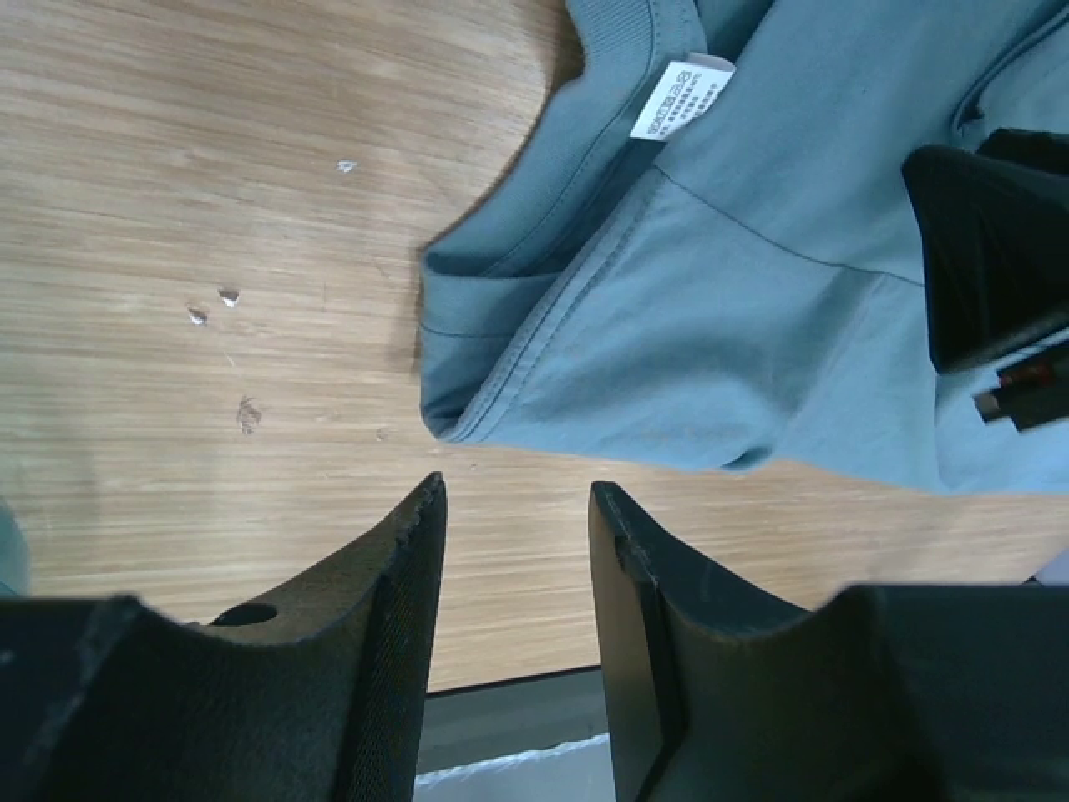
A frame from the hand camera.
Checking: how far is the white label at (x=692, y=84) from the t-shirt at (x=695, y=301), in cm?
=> 7.4
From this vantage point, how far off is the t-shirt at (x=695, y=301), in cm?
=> 22.1
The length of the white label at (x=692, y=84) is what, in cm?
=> 2.4
